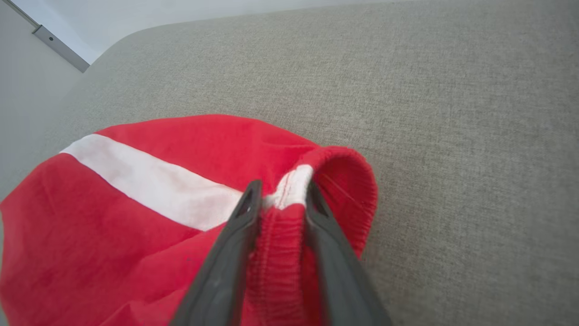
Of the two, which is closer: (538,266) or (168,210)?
(538,266)

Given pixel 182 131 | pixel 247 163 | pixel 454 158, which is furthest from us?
pixel 182 131

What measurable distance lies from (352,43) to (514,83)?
0.115 m

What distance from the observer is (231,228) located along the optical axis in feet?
0.258

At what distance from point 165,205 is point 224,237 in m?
0.093

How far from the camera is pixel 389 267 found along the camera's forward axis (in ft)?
0.339

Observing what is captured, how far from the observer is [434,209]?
10.8 centimetres

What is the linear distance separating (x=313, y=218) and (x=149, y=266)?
0.348 feet

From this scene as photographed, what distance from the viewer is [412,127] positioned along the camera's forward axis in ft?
0.428

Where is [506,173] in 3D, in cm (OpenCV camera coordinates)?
(10.6, -0.3, 10.5)

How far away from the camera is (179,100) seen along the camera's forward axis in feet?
0.680

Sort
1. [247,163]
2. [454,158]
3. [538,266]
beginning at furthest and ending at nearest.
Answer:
[247,163] → [454,158] → [538,266]

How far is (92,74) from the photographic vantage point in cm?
31.6

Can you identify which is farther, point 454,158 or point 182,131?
point 182,131

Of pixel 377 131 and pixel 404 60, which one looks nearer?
pixel 377 131

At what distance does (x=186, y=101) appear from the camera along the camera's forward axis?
0.667 ft

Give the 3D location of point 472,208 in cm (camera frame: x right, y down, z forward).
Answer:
(8.6, 1.4, 10.3)

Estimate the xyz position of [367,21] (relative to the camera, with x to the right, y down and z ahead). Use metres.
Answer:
(0.070, -0.143, 0.198)

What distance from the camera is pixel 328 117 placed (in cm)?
15.1

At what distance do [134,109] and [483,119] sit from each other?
0.291m

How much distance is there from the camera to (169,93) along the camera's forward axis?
0.218m

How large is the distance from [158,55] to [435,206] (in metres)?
0.338

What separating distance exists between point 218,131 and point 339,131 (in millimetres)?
86
